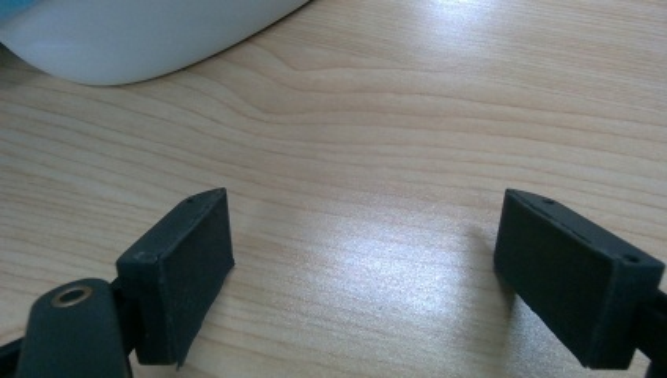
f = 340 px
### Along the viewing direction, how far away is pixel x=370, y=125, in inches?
5.0in.

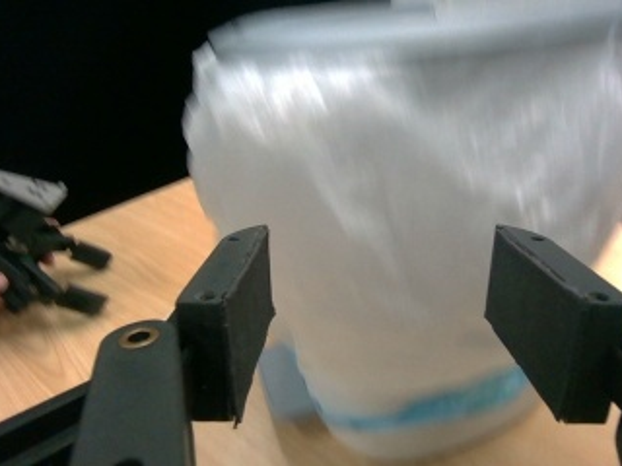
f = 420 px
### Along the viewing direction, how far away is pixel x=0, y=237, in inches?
15.8in.

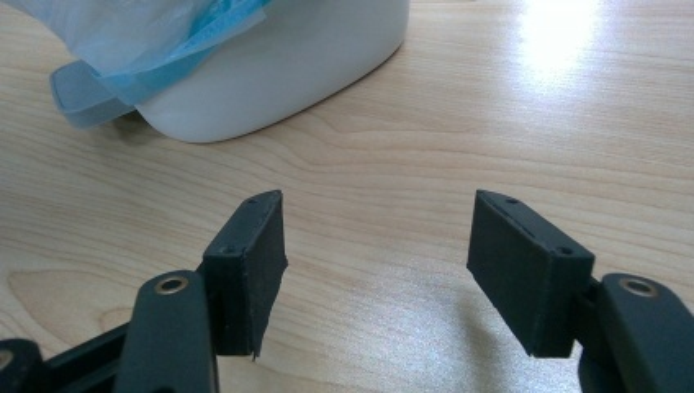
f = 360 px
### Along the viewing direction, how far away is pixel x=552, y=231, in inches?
2.9in.

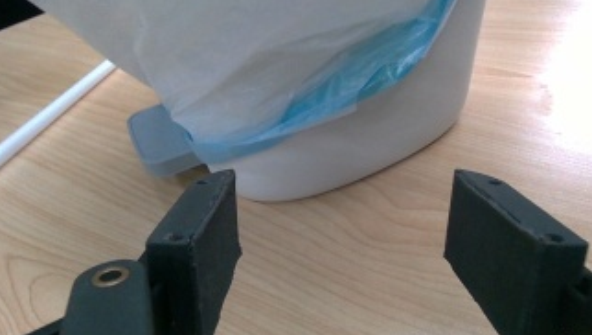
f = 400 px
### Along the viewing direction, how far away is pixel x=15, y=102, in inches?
14.7in.

